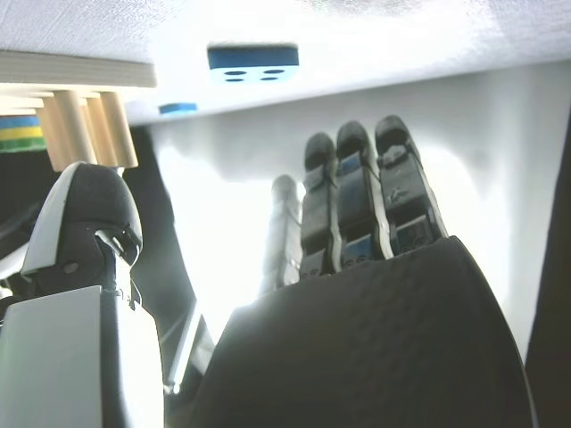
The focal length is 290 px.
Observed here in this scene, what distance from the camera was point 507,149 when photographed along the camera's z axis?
11.02 inches

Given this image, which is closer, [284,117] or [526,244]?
[526,244]

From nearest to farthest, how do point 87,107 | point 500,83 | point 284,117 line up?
point 87,107 < point 500,83 < point 284,117

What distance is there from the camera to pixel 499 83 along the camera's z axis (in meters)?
0.26

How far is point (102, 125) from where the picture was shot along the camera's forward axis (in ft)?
0.50

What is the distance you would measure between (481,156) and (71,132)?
0.33 metres

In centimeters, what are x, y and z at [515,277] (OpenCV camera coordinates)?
(23.0, 5.5, 32.0)

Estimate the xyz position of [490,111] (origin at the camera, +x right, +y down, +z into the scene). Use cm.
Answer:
(17.5, -11.0, 27.6)

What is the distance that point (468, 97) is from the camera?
0.926 ft

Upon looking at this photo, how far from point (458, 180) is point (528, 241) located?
0.304ft

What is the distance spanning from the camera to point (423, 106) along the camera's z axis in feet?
1.02

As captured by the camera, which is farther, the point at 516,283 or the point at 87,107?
the point at 516,283

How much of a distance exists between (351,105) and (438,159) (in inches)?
4.73

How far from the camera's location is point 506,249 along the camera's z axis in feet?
1.04

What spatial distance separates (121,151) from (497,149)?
315mm

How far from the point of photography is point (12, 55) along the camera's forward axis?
104mm

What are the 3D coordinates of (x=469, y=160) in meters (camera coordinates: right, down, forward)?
(0.171, -0.071, 0.306)

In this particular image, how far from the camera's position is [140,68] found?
142 mm

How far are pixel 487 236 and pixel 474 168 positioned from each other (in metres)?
0.08

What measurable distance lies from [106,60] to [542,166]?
13.25 inches

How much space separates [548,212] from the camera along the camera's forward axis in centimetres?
27.9

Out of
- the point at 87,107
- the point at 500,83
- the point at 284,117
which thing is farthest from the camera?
the point at 284,117

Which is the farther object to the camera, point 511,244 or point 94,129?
point 511,244
